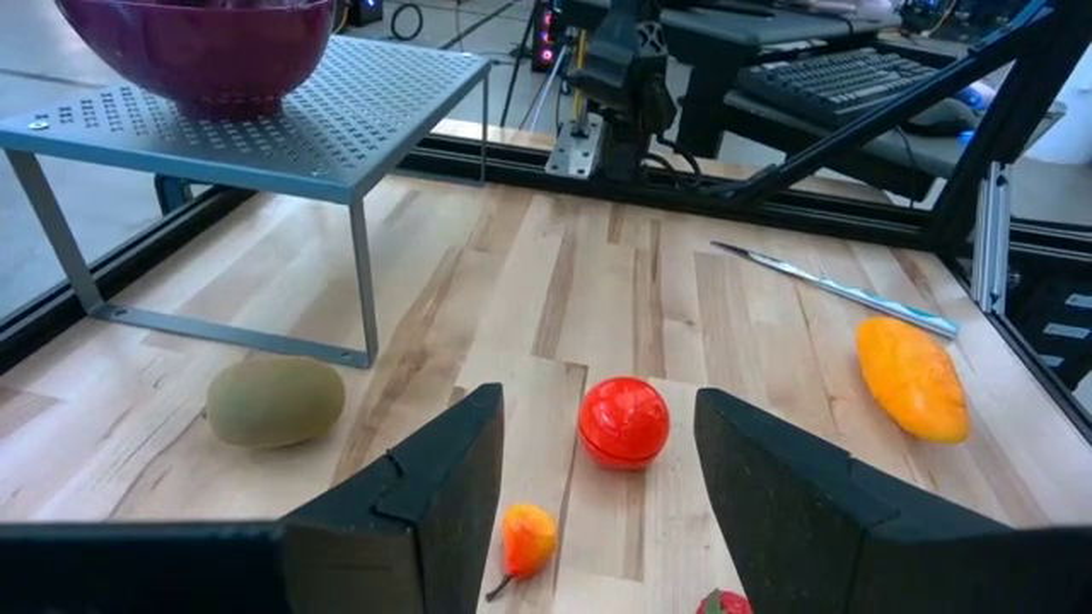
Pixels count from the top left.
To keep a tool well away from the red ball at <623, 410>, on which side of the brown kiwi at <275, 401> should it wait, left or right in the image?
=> left
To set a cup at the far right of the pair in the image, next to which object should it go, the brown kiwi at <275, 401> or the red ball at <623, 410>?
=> the red ball
